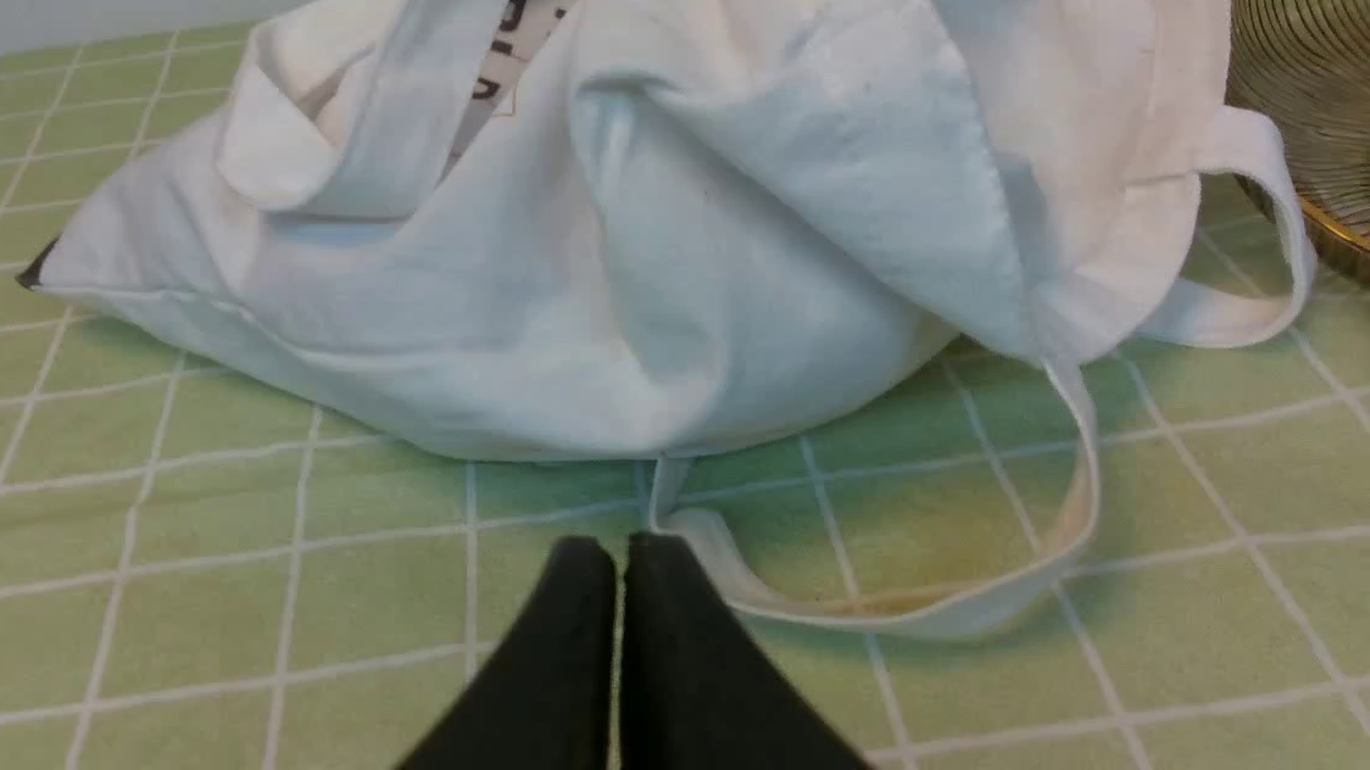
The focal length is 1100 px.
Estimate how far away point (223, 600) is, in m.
0.291
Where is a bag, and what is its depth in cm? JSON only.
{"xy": [603, 232], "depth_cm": 23.2}
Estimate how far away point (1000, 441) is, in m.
0.313
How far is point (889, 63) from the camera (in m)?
0.210
